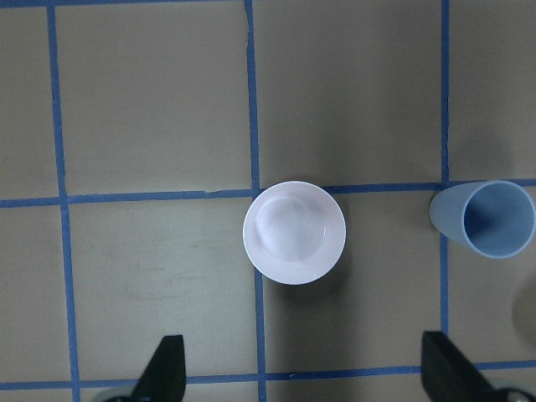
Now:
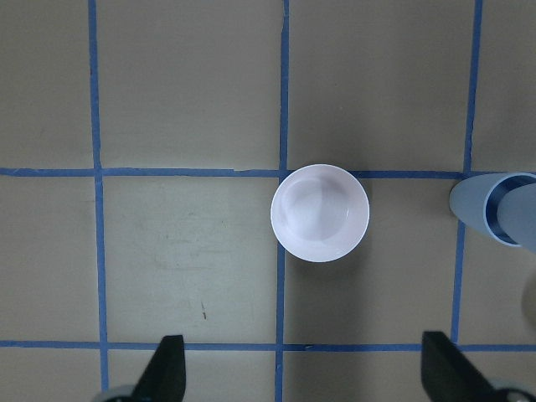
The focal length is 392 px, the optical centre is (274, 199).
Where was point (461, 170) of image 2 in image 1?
[439, 181]
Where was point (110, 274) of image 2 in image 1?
[80, 307]
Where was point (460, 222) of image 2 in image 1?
[441, 235]
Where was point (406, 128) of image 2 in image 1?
[380, 141]
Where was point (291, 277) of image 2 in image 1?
[271, 301]
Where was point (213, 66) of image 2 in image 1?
[178, 87]
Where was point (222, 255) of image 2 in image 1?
[196, 281]
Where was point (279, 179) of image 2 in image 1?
[251, 199]
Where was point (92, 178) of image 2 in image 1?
[58, 207]
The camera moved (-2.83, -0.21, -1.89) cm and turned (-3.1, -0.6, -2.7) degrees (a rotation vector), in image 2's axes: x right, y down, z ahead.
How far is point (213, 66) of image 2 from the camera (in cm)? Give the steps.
In image 1: (178, 87)
Lens distortion: small
Corrected for the turn = (178, 87) rotated by (3.1, 0.6, 2.7) degrees = (187, 60)
Disparity in x = 187 - 213 = -26 px
Pixels from centre = 187 - 274 = -87 px
Depth = (focal length * move right - pixels from centre * move ahead) / disparity = (392 * (-2.83) - (-87) * (-1.89)) / (-26) = (-1109.36 - 164.43) / (-26) = -1273.79 / (-26) = 49.0 cm
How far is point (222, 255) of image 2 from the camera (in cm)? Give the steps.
In image 1: (196, 281)
Lens distortion: small
Corrected for the turn = (196, 281) rotated by (3.1, 0.6, 2.7) degrees = (198, 255)
Disparity in x = 198 - 222 = -24 px
Pixels from centre = 198 - 274 = -76 px
Depth = (focal length * move right - pixels from centre * move ahead) / disparity = (392 * (-2.83) - (-76) * (-1.89)) / (-24) = (-1109.36 - 143.64) / (-24) = -1253 / (-24) = 52.2 cm
